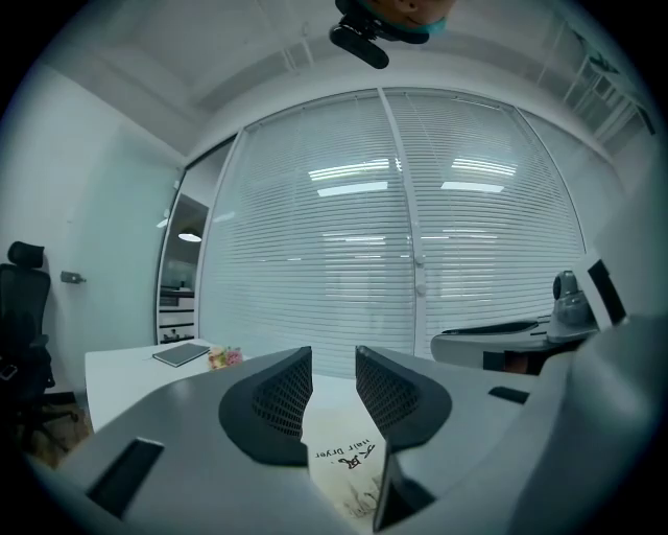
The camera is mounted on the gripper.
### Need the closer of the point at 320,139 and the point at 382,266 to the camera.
The point at 382,266 is nearer.

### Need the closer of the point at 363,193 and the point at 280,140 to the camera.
The point at 363,193 is nearer.

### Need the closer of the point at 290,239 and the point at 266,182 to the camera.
The point at 290,239 is nearer.

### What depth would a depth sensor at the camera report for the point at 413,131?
Close to 23.5 inches.

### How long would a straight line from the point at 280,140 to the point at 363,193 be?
approx 29.0 inches

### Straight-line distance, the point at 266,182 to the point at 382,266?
29.9 inches or so.

